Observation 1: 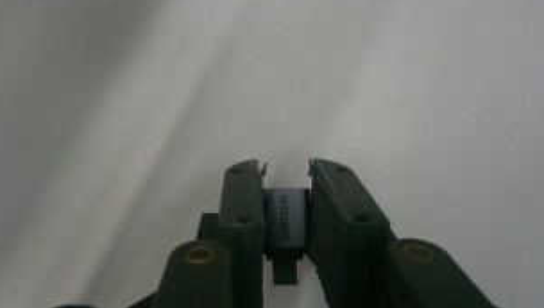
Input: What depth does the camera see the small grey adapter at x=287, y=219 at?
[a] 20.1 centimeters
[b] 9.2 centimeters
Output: [b] 9.2 centimeters
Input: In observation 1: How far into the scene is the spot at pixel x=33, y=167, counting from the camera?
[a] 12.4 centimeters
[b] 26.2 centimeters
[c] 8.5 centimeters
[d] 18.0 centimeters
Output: [a] 12.4 centimeters
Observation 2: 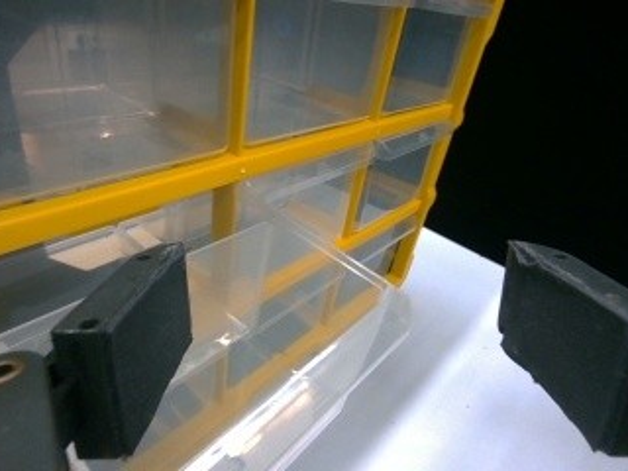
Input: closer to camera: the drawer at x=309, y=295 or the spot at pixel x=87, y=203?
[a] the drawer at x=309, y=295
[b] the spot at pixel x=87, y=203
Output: [b] the spot at pixel x=87, y=203
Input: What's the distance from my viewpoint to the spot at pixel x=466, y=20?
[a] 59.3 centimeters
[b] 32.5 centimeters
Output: [b] 32.5 centimeters
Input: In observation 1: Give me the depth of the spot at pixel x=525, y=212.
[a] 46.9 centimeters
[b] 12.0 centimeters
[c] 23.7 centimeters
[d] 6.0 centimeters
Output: [b] 12.0 centimeters
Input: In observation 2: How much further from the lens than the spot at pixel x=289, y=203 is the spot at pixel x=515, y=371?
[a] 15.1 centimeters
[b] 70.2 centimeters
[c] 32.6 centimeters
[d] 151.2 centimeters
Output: [a] 15.1 centimeters
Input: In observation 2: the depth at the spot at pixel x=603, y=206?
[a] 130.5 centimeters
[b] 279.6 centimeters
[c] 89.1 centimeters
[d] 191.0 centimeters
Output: [c] 89.1 centimeters
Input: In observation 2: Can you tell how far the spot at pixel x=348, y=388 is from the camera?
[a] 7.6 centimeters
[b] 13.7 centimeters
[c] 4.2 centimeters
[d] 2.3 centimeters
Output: [b] 13.7 centimeters
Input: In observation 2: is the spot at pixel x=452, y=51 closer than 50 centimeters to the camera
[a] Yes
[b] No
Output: [a] Yes
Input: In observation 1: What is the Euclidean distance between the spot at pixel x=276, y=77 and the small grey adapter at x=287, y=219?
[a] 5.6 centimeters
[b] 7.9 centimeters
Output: [a] 5.6 centimeters
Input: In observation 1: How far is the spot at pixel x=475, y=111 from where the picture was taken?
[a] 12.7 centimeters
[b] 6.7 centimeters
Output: [a] 12.7 centimeters
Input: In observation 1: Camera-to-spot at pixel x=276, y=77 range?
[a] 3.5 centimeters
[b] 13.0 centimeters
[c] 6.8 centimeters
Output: [b] 13.0 centimeters
